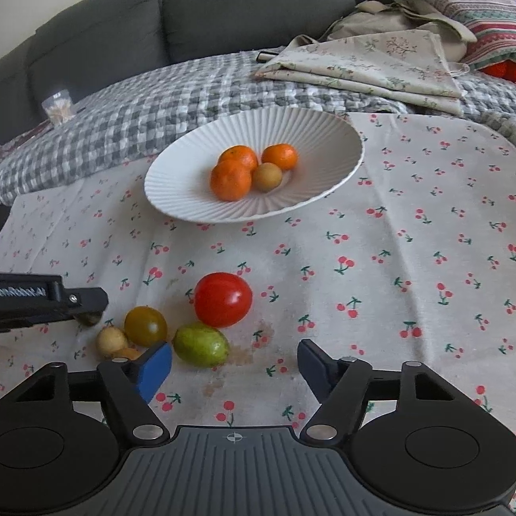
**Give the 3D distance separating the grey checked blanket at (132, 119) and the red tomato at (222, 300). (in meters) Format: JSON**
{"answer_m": 0.363}

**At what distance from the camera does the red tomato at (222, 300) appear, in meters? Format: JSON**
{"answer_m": 0.184}

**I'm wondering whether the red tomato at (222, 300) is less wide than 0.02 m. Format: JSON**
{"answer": false}

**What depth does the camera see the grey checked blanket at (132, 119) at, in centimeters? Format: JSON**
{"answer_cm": 39.2}

